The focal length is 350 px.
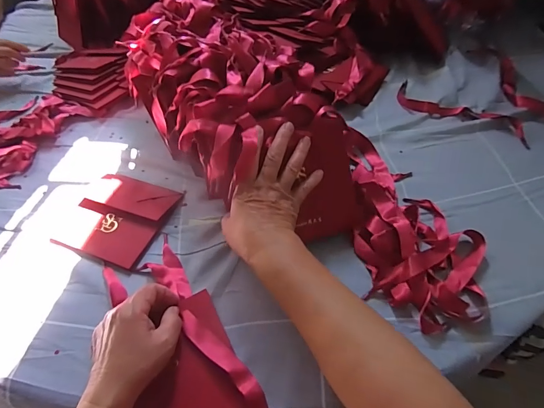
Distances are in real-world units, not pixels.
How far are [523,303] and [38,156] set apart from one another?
28.91 inches

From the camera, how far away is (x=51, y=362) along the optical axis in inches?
14.98

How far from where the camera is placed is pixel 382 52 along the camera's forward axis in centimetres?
77.3

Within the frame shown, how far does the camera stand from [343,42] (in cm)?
72.4

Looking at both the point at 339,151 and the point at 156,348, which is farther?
the point at 339,151

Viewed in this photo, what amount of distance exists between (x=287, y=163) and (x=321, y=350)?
208mm

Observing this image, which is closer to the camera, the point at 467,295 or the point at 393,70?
the point at 467,295

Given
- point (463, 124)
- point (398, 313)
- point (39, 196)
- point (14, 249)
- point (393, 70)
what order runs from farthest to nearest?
point (393, 70) > point (463, 124) > point (39, 196) > point (14, 249) > point (398, 313)

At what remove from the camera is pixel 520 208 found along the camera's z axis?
0.515 m

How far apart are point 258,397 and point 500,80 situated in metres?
0.720

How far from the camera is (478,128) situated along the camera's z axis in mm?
620

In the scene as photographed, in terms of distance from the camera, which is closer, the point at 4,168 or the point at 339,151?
the point at 339,151

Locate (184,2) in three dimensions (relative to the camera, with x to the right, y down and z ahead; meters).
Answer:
(-0.152, -0.349, 0.603)

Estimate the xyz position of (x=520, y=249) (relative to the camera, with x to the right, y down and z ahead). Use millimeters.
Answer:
(316, 58, 471)

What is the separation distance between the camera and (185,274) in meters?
0.441

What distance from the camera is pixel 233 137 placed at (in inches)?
16.00

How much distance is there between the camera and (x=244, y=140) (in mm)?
391

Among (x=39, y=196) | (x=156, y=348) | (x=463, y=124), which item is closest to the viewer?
(x=156, y=348)

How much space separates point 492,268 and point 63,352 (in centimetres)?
52.3

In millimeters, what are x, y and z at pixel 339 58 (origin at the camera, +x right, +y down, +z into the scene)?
(133, -290, 712)

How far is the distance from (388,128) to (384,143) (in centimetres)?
3.9

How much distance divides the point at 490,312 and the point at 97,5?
957mm

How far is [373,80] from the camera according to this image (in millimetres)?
684
